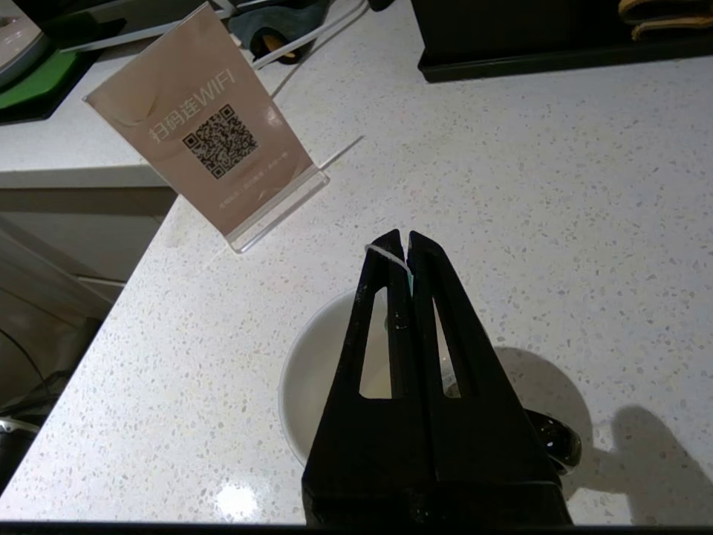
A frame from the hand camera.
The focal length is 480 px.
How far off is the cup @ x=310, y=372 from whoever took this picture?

I'd estimate 213 mm.

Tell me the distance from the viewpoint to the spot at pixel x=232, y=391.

The depth is 334 mm.

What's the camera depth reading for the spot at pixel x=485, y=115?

Depth: 382 mm.

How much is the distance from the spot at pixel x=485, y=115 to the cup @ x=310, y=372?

Around 266 mm, point to point.

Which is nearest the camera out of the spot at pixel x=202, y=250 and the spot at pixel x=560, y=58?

The spot at pixel x=560, y=58 is in front.

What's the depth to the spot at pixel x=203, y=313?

It's about 383 mm away.

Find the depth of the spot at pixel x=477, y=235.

Roughly 324 mm.

